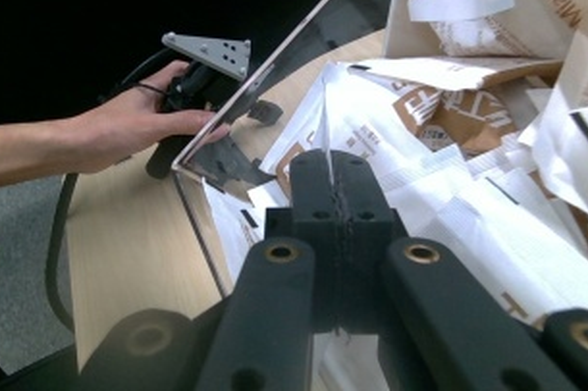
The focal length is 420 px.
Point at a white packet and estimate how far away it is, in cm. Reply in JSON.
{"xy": [492, 18], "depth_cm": 12.8}
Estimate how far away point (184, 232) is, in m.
0.391
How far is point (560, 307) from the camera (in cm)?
8.2
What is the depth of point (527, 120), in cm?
12.7
